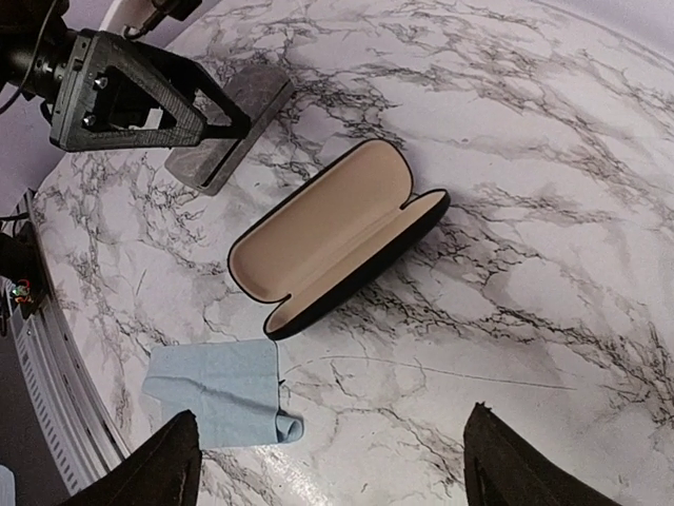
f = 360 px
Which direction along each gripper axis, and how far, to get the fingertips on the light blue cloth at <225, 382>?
83 millimetres left, 128 millimetres down and 139 millimetres forward

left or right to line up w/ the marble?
right

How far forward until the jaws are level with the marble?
approx. 126 millimetres

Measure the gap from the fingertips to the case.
approx. 195 millimetres

